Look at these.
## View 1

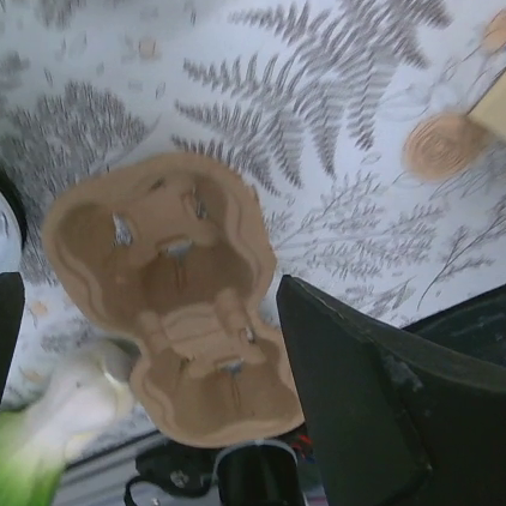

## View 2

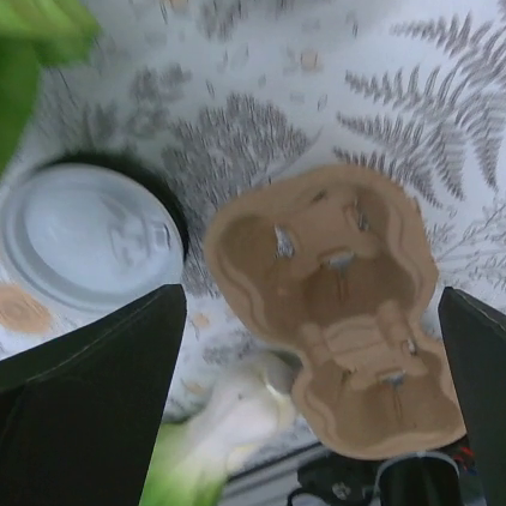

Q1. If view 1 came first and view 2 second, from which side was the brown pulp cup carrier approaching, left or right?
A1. left

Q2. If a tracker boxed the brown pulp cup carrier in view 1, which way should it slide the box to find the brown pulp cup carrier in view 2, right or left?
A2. right

